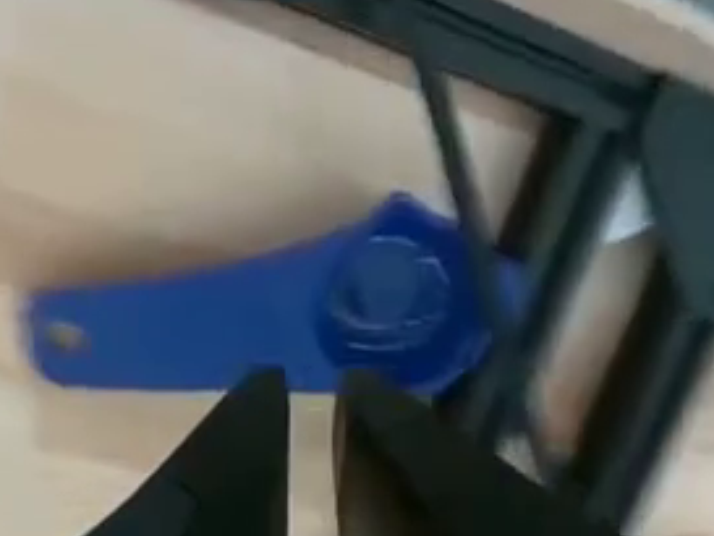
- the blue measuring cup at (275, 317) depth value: 24 centimeters
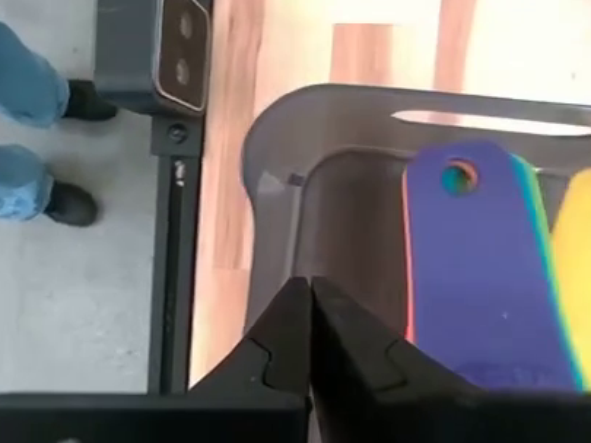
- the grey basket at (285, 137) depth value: 15 centimeters
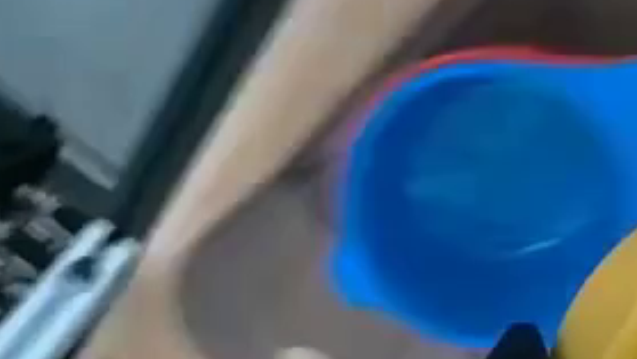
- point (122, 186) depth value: 29 centimeters
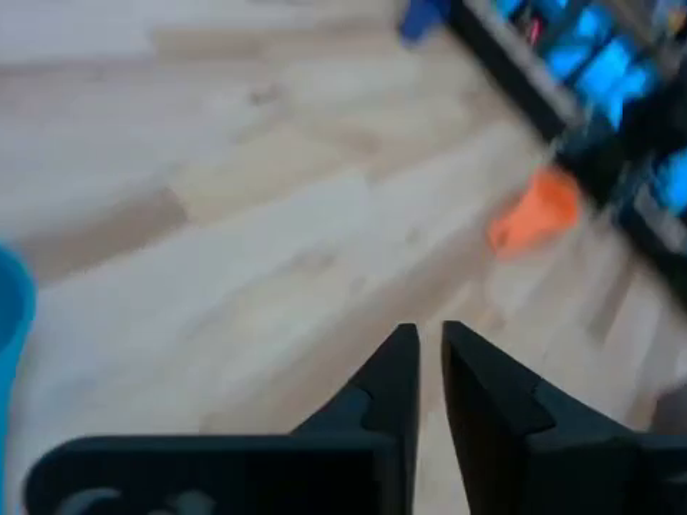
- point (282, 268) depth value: 30 centimeters
